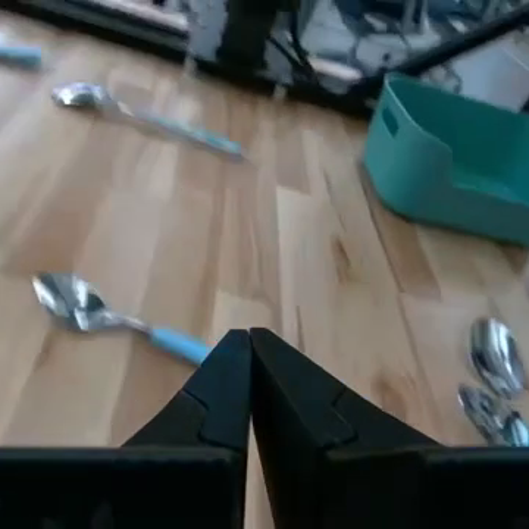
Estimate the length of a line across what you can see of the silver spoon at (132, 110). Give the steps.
Physical size: about 16.5 cm
Edge pixels: (57, 88), (230, 139)
Size in pixels = sqrt((230 - 57)^2 + (139 - 88)^2) = 180 px
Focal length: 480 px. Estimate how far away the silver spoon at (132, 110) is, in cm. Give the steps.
Distance from the camera = focal length * physical size / size in pixels = 480 * 16.5 / 180 = 44.0 cm
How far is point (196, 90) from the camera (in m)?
0.512
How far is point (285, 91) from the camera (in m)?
0.559
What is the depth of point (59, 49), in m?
0.498
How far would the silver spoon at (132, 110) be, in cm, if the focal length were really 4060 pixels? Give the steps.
Distance from the camera = focal length * physical size / size in pixels = 4060 * 16.5 / 180 = 372.2 cm
